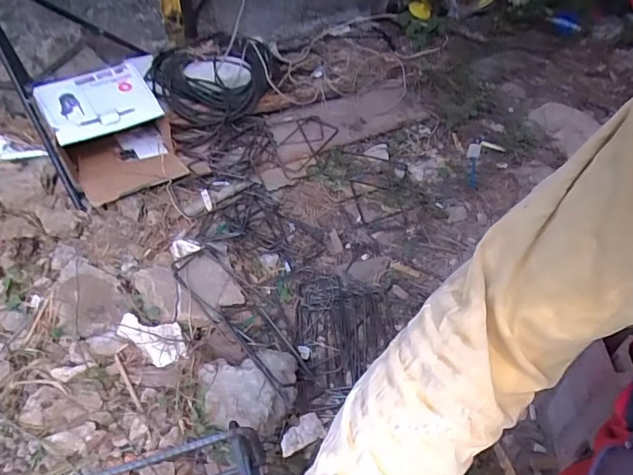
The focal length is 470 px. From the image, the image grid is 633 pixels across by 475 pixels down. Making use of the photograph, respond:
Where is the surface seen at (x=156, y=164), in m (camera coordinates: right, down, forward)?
(-0.348, -0.159, 1.023)

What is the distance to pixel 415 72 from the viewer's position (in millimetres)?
1404

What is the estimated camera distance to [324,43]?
4.821 feet

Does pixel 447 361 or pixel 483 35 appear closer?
pixel 447 361

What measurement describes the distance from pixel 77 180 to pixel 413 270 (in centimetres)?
73.8

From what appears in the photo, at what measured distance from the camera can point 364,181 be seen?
1110mm

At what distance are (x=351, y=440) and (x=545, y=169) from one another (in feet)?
3.413

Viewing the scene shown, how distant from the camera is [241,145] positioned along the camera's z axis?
1181mm

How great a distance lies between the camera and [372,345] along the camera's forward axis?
0.856 metres

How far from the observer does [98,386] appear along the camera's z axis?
742 millimetres

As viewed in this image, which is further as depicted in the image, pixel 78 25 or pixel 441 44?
pixel 441 44

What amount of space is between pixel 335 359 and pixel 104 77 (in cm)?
78.9

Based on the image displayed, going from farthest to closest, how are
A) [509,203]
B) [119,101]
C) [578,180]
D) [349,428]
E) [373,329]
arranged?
1. [509,203]
2. [119,101]
3. [373,329]
4. [349,428]
5. [578,180]

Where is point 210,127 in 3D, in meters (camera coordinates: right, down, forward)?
(-0.265, -0.276, 1.179)

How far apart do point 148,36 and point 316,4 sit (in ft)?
1.592

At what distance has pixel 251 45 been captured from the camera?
118.5 cm

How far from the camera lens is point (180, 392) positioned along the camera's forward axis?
72.5 cm

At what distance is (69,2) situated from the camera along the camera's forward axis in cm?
114.1

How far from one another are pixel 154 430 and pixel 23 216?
545 mm

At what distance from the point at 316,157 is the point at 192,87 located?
0.360 meters

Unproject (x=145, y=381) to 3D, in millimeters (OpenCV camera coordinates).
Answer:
(-274, 230, 757)

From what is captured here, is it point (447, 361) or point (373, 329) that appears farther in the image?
point (373, 329)

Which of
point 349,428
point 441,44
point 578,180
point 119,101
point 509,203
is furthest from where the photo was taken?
point 441,44
